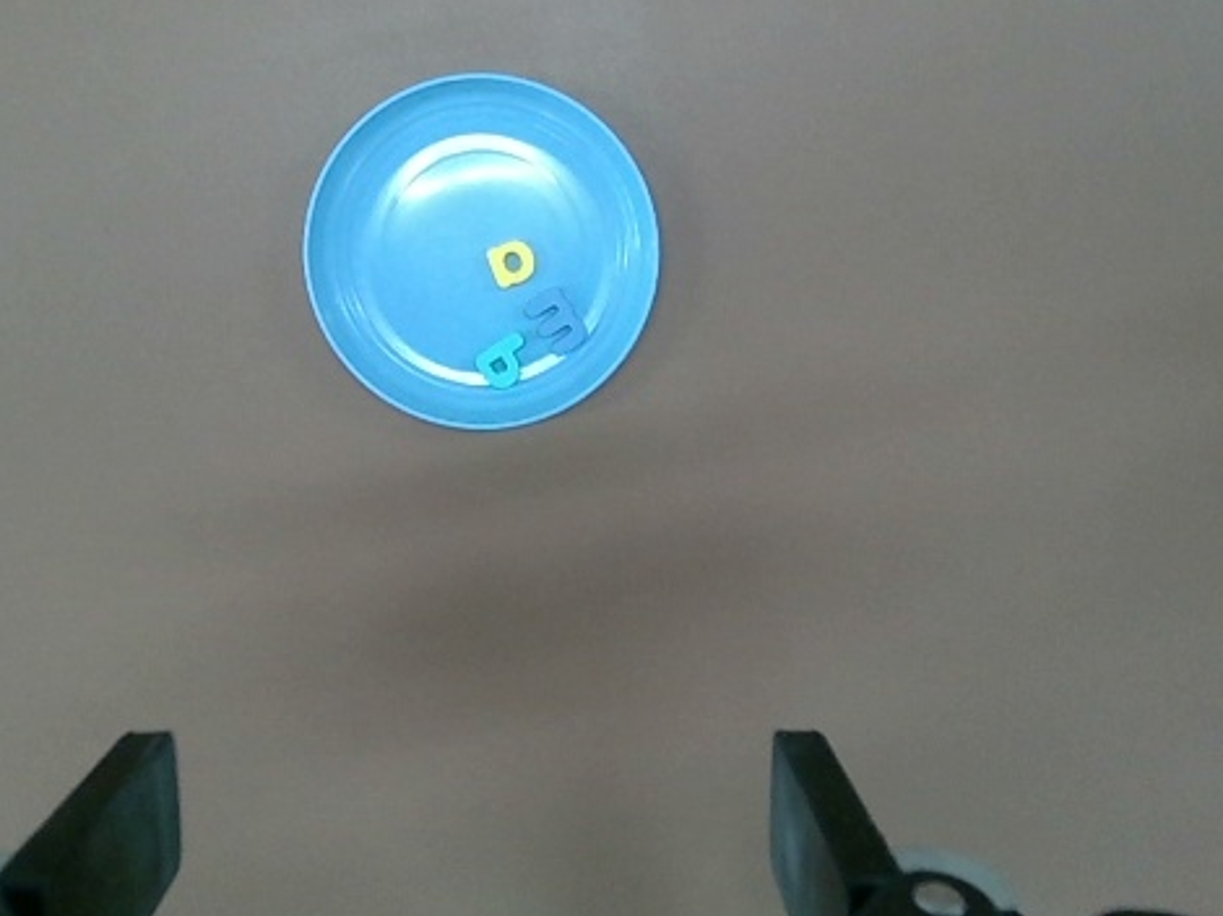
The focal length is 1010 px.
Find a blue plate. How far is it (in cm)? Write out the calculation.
Position in the image: (420, 232)
Edge pixels: (303, 252), (662, 252)
Size in the image = 662 - 303 = 359 px
Actual size ≈ 19.9 cm
Depth = focal length * actual size / size in the image = 1010 * 19.9 / 359 = 56.0 cm
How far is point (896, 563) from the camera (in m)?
0.619
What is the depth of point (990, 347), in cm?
60.0
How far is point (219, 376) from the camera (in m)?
0.590
